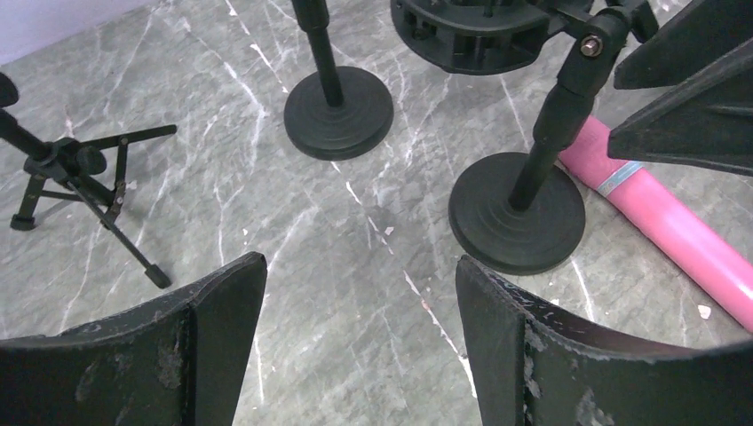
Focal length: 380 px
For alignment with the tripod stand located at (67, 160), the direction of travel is left.
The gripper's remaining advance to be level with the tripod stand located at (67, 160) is 13.0 cm.
